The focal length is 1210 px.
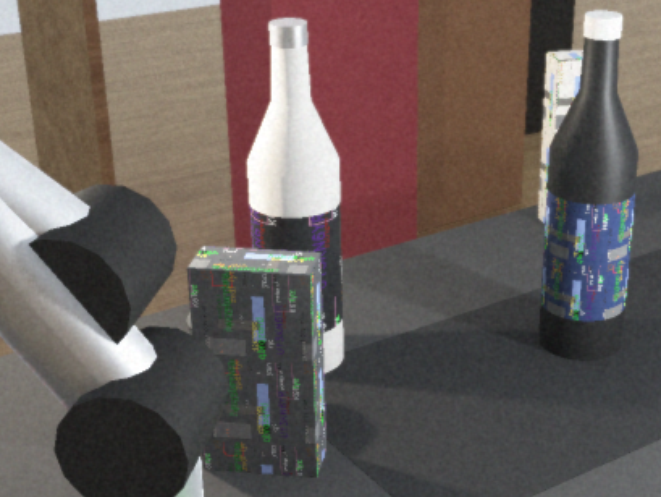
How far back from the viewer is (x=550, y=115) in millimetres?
1299

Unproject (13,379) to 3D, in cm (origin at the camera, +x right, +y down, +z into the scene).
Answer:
(-27.3, 11.3, 106.4)

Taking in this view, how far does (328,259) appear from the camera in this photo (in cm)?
101.9

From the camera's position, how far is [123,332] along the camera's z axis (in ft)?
1.980

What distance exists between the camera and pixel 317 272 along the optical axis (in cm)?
87.2

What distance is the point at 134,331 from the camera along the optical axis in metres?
0.622

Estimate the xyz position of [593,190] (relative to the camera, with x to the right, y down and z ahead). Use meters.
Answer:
(0.220, -0.049, 0.998)

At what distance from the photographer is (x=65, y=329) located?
1.957ft

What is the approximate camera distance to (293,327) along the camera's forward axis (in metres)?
0.864

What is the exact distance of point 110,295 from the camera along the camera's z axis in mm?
596

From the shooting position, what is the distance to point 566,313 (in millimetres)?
1051

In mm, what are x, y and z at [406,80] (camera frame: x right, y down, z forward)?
(175, -385, 2774)
